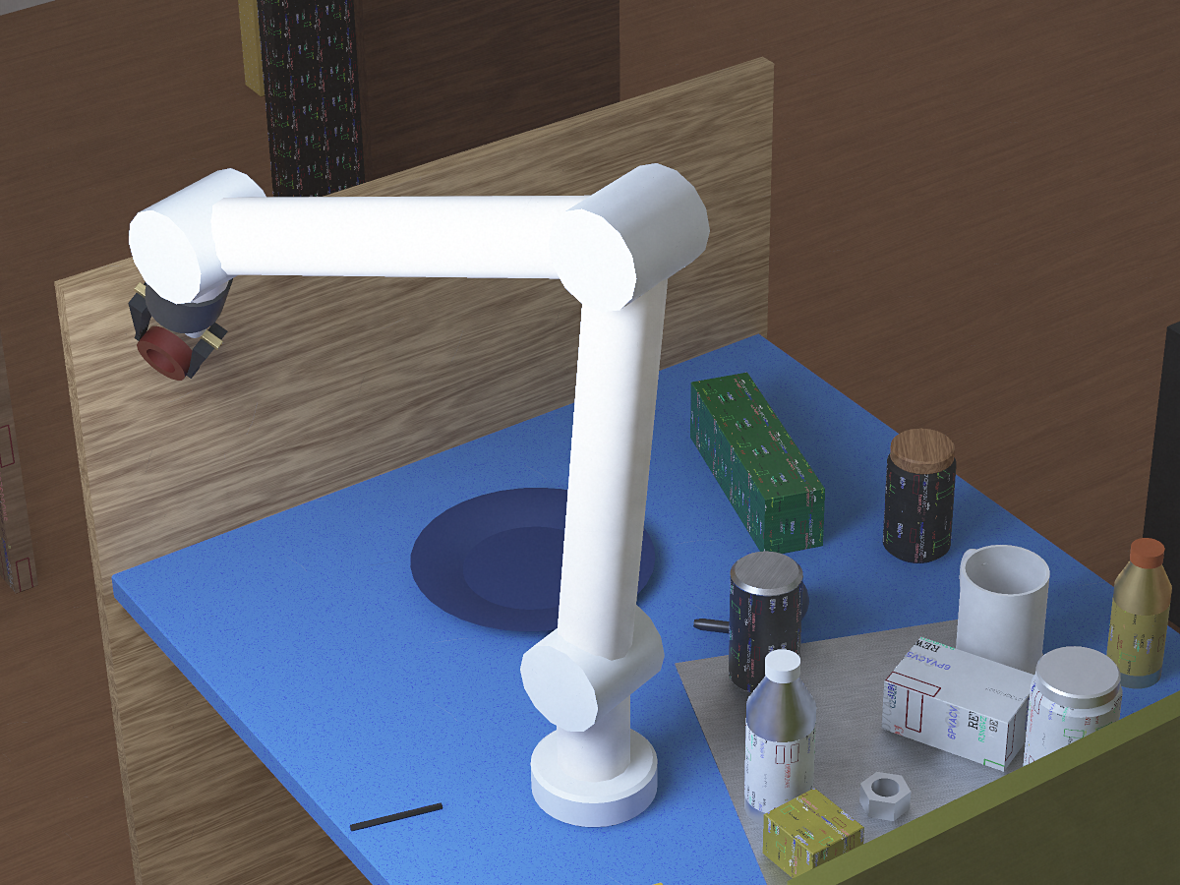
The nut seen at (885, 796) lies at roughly 8.2 ft from the camera.
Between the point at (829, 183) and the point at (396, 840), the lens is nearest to the point at (396, 840).
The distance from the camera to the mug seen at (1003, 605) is 8.4 ft.
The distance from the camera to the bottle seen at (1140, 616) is 8.4 ft.
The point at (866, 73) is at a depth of 17.9 ft.
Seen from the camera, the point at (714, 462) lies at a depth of 9.5 ft.
